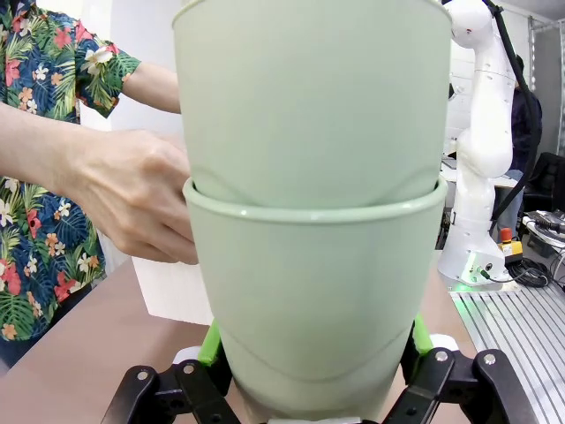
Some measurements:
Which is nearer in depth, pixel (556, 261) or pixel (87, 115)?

Pixel (556, 261).

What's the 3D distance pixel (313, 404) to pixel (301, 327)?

roughly 3.7 centimeters

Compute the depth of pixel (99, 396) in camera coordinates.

That's 28.0 centimeters.

